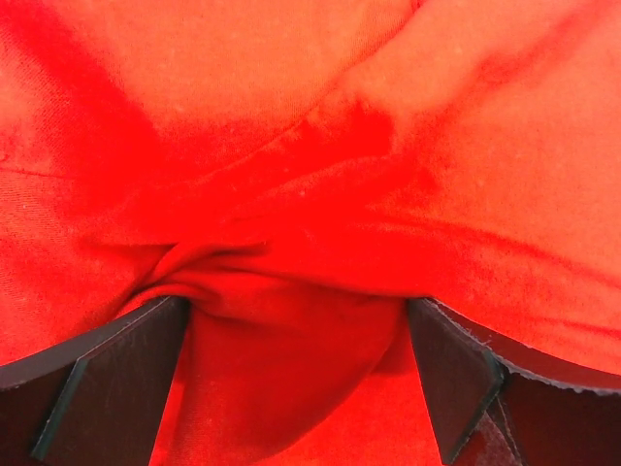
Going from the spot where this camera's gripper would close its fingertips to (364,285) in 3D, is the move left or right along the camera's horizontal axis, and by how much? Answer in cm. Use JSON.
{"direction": "right", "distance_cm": 2.5}

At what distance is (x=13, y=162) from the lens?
126 mm

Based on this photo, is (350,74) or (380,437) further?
(380,437)

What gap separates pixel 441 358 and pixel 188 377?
9.0 cm

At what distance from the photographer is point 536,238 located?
0.15 metres

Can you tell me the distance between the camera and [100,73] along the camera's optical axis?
0.13m

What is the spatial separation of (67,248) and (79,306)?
0.02 m

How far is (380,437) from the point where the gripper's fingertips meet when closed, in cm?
6.8

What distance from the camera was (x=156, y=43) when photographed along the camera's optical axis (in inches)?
5.12

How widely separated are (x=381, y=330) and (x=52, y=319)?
0.12 m

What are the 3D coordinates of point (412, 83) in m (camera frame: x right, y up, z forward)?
(0.033, 0.053, 0.131)

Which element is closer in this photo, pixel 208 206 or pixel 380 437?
pixel 208 206

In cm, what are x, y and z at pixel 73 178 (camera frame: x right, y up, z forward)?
(-8.5, 2.0, 13.1)

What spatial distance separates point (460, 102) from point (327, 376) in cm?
11.5

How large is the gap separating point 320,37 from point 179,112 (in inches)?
2.21

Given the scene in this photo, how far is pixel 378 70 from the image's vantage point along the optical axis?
5.11 inches

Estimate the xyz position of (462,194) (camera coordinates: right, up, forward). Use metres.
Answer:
(0.055, 0.016, 0.142)

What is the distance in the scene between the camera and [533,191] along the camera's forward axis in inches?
5.75

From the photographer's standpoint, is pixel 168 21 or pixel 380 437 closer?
pixel 168 21

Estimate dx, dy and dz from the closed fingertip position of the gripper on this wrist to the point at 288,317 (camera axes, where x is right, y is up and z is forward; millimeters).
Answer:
(-2, -6, -7)

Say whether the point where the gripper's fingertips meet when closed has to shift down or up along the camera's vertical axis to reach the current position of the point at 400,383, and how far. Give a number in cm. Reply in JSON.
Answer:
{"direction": "down", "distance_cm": 3.6}

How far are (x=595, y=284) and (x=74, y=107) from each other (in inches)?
8.10

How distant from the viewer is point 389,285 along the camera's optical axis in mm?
137

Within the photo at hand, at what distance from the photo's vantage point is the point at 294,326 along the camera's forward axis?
14.3 cm

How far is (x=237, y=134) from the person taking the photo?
13.2 cm
